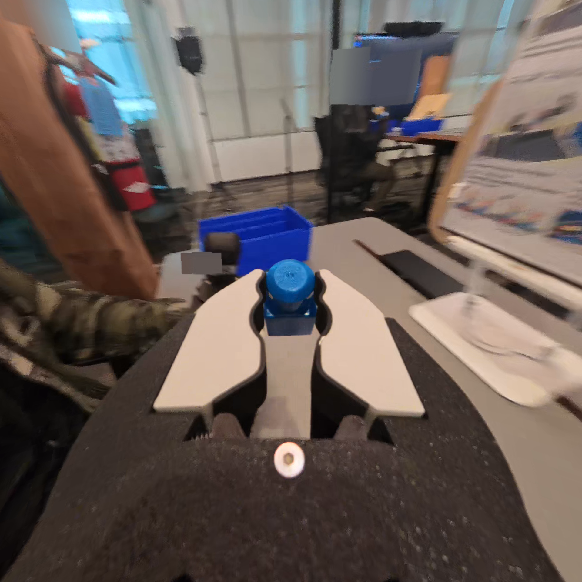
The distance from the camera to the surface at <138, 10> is 324.5 centimetres.
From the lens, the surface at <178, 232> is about 277.4 centimetres away.
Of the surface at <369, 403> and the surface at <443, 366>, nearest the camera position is the surface at <369, 403>.
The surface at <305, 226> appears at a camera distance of 68.0 centimetres.
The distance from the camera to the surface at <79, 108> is 58.7 centimetres.
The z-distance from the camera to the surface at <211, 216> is 342.8 centimetres.
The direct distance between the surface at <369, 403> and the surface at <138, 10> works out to 533.5 centimetres.
